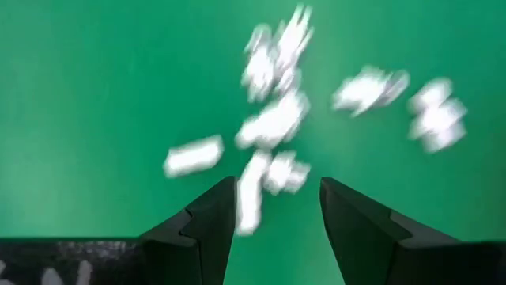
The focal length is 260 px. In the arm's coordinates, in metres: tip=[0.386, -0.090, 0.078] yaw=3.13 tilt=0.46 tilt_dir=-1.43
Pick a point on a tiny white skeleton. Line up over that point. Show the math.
Tiny white skeleton: at (369, 90)
Going straight down, the gripper lands at: (277, 180)
Gap right in the image ≈ 0.063 m
Gap up in the image ≈ 0.062 m
Image right, in the arm's axes = (cos(yaw), sin(yaw)) = (cos(3.13), sin(3.13)) = (-1.000, 0.012)
Image up, in the arm's axes = (-sin(yaw), cos(yaw)) = (-0.012, -1.000)
Move = gap right * image right + gap up * image up = 0.063 * (-1.000, 0.012) + 0.062 * (-0.012, -1.000) = (-0.064, -0.061) m
Goal = tip + move = (0.386, -0.090) + (-0.064, -0.061) = (0.322, -0.151) m
Distance to move = sqrt((-0.064)^2 + (-0.061)^2) = 0.088 m
Lined up before the move (within 0.02 m)? 0.088 >= 0.02, so no
